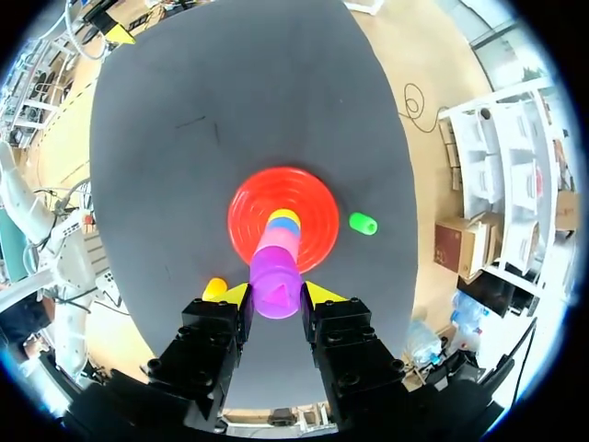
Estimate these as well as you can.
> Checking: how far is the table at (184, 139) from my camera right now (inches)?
About 11.1 in
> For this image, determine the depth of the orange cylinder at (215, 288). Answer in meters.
About 0.292 m
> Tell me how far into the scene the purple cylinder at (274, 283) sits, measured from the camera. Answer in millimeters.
About 111 mm
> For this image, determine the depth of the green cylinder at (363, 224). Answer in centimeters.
About 27.3 cm
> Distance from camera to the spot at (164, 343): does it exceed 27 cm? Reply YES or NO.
YES
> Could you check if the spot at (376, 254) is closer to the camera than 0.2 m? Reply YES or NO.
NO
